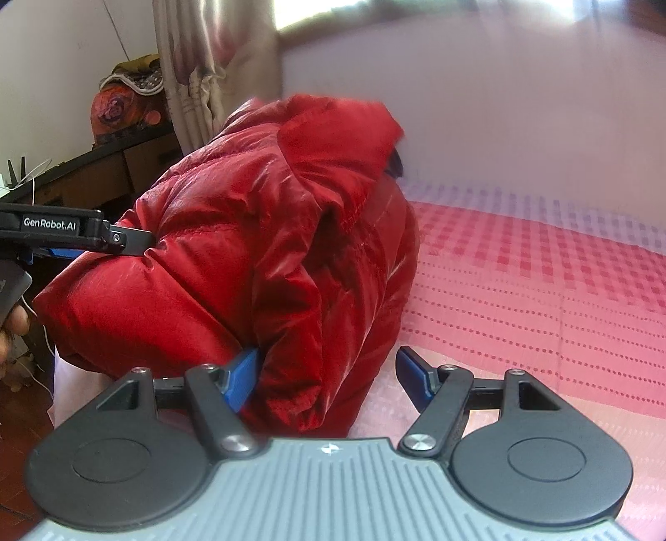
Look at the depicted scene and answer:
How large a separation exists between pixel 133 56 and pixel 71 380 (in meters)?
1.787

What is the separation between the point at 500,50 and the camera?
32.7cm

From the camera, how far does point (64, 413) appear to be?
0.190 meters

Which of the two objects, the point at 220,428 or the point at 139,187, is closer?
the point at 220,428

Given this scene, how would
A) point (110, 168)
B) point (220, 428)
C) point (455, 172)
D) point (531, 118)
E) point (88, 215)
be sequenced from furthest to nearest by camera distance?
point (110, 168) → point (455, 172) → point (531, 118) → point (88, 215) → point (220, 428)

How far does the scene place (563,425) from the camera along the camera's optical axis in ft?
0.172

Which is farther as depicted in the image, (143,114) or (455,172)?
(143,114)

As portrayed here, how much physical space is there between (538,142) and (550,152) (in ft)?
0.080

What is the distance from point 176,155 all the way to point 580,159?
123.6cm

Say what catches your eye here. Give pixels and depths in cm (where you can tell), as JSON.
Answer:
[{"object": "jacket", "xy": [233, 250]}, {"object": "pink checked bedspread", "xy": [541, 291]}, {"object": "dark wooden desk", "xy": [104, 171], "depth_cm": 86.9}]

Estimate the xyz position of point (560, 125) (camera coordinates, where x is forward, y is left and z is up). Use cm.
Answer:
(32.6, -35.5, 23.7)

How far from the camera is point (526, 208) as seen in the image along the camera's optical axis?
1.361 ft

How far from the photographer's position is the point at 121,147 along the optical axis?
0.883 metres

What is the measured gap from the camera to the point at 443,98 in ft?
1.433

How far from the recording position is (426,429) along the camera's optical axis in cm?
6.2

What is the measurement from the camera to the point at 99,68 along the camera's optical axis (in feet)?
3.467

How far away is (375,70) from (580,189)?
0.413m

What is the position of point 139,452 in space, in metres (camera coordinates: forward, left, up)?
(0.049, 0.036, -0.033)
